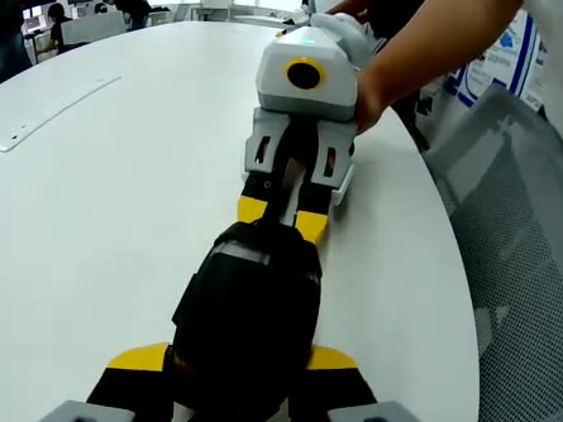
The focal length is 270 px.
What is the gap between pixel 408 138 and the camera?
1.405 feet

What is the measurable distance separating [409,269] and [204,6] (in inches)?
235.94

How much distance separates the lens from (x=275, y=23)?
265.3cm

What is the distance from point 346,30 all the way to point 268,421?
0.829 ft

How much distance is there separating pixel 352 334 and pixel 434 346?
7.4 centimetres

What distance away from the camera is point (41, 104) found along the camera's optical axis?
313mm

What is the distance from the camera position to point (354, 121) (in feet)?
0.678

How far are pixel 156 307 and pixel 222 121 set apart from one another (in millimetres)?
250

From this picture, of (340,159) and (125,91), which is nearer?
(340,159)

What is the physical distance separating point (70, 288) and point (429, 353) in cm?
25.9

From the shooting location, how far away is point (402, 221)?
0.827ft

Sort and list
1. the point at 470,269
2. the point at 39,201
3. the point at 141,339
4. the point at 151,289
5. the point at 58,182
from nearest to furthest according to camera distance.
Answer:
1. the point at 141,339
2. the point at 151,289
3. the point at 39,201
4. the point at 58,182
5. the point at 470,269

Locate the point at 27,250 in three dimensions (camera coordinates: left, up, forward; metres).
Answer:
(0.197, -0.029, 0.136)

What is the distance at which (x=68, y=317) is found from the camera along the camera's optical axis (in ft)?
0.384

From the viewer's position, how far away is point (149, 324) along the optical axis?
0.437 feet

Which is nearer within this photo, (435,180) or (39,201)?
(39,201)

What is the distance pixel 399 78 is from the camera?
0.254 m

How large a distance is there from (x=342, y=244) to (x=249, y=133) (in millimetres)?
178

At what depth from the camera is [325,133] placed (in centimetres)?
20.3

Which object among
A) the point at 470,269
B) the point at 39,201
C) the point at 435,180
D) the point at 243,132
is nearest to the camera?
the point at 39,201

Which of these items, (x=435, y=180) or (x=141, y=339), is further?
(x=435, y=180)

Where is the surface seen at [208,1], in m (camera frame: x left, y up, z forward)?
(1.294, 4.336, 4.071)

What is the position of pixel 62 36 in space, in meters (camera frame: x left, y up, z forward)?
(1.340, 1.188, 0.990)
